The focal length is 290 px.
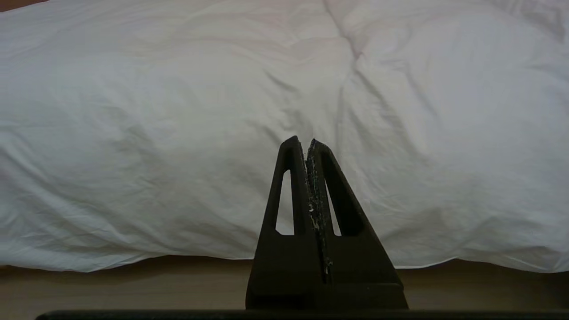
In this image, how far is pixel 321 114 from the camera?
1.688ft

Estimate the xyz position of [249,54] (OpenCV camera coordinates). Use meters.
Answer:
(-0.072, -0.210, 0.574)

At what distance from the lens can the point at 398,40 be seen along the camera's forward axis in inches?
21.52

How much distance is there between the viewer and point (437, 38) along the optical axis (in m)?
0.538

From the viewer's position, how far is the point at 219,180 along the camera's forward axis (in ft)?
1.756

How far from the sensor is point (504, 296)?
710mm

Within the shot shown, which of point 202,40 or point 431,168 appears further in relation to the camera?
point 202,40

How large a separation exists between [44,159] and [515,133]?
80.4cm

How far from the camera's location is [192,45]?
61.7 cm

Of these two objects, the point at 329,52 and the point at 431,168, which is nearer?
the point at 431,168

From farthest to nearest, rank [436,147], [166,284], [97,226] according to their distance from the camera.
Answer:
[166,284], [97,226], [436,147]

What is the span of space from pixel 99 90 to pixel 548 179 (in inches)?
30.32

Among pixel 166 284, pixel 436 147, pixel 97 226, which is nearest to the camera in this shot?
pixel 436 147

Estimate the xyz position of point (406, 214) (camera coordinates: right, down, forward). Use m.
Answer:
(0.198, 0.090, 0.470)

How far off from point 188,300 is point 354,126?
0.640m

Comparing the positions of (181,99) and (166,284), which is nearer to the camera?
(181,99)

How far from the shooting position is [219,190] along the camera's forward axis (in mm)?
542

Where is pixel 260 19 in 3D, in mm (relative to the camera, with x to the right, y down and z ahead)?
(-73, -399, 815)

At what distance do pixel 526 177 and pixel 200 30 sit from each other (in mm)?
749

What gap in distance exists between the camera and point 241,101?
20.54 inches

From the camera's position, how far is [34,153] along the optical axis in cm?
52.5

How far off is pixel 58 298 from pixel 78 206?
16.30 inches
